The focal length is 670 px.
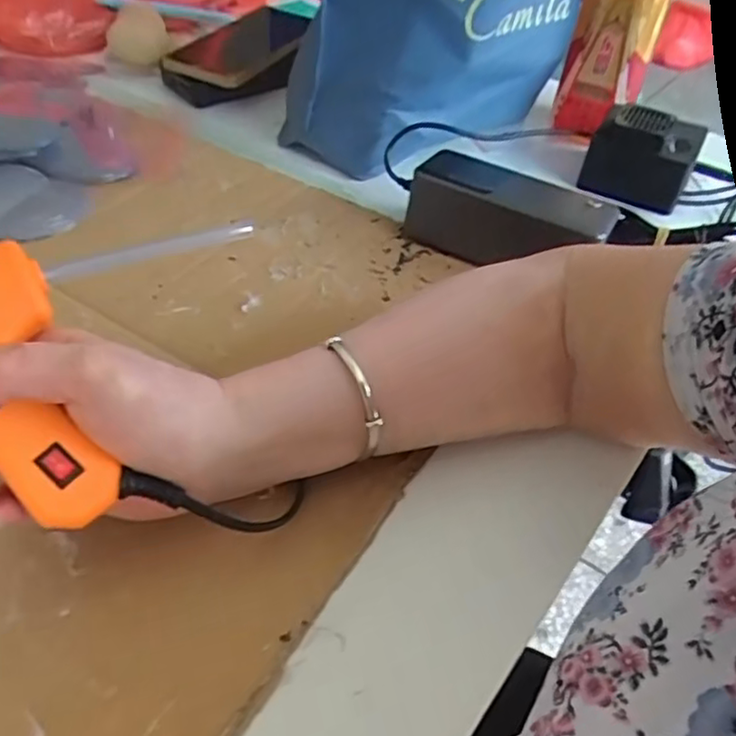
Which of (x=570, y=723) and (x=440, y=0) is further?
(x=440, y=0)

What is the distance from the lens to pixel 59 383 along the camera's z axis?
0.23m

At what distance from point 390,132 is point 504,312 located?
23.5 cm

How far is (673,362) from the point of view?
11.12 inches

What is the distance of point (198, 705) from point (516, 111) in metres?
0.54

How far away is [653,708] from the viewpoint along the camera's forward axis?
221mm

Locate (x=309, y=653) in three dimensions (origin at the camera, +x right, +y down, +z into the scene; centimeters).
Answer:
(-2.4, 11.7, 27.1)

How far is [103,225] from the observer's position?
18.03 inches

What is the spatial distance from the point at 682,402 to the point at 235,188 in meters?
0.35

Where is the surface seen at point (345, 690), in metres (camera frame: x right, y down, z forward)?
(-0.009, 0.128, 0.264)

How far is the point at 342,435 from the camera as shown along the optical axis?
0.30 m

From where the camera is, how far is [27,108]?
22.31 inches

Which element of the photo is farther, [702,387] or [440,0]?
[440,0]

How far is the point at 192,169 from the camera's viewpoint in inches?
19.90

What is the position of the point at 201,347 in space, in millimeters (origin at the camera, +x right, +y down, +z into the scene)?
(-95, -12, 380)

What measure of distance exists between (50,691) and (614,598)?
0.22m

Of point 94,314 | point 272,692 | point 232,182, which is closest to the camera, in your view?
point 272,692

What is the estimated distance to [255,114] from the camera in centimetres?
60.5

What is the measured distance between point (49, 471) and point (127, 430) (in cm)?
3.2

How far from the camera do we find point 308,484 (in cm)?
31.1

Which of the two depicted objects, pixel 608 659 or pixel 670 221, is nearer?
pixel 608 659

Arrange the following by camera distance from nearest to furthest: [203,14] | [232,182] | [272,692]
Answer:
[272,692]
[232,182]
[203,14]

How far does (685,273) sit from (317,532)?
0.20 m
